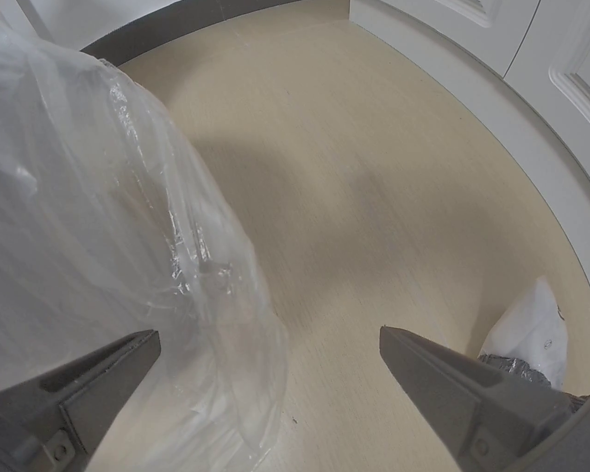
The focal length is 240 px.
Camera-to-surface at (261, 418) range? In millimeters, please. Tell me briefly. 197 millimetres or so.
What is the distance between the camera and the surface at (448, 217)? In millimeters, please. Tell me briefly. Looks like 262 millimetres.
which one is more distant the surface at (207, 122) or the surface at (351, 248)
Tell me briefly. The surface at (207, 122), it's more distant.
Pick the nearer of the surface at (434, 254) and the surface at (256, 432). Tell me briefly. the surface at (256, 432)
